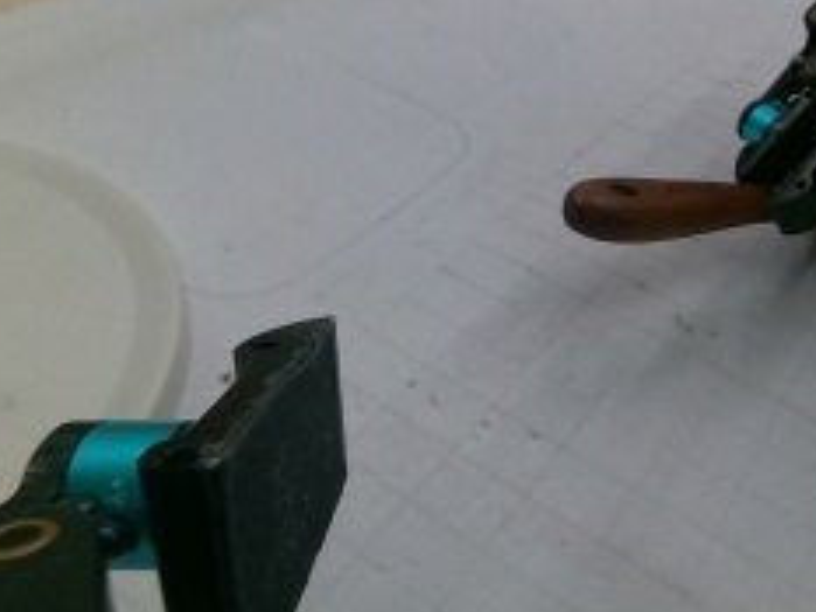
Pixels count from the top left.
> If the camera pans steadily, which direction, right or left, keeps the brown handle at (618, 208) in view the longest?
Right
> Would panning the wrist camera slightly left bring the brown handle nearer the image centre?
No
